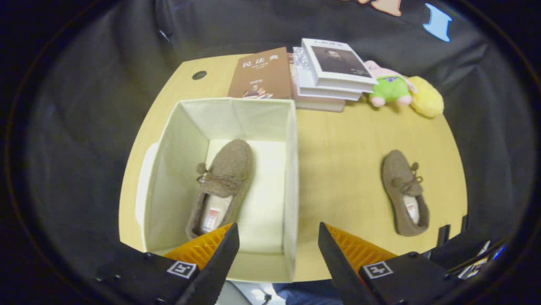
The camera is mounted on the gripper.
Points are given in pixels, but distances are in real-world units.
| d(the point at [198, 82], the point at [395, 148]) | 67.5 cm. |
| d(the point at [281, 222], the point at [263, 91]) | 33.3 cm. |
| d(the point at [355, 45], the point at [228, 117]) | 72.6 cm. |
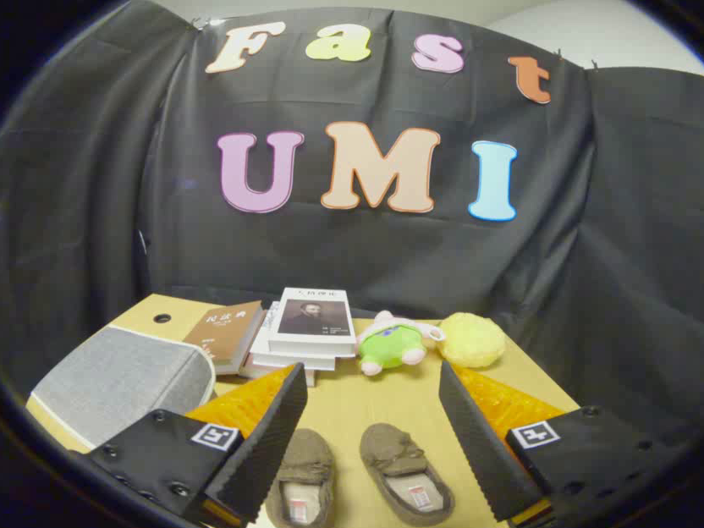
| d(the point at [173, 288], the point at [478, 116]) | 132.6 cm. |
| d(the point at [450, 153], the point at [519, 125]) | 31.6 cm. |
| d(the point at [556, 287], the point at [189, 202]) | 143.6 cm. |
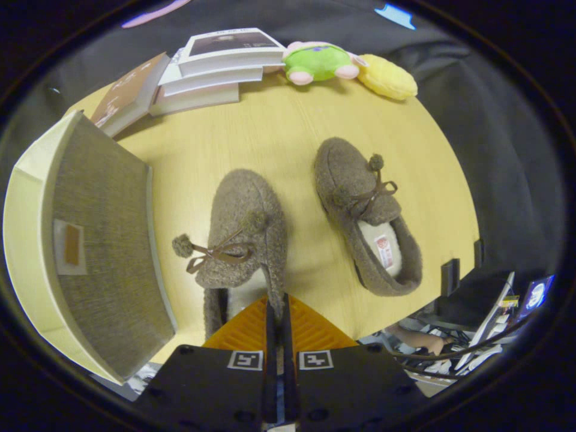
| d(the point at [404, 146], the point at [392, 294]) | 32.5 cm. |
| d(the point at [435, 255], the point at [404, 135]) | 29.1 cm. |
| d(the point at [311, 92], the point at [143, 102]) | 30.9 cm. |
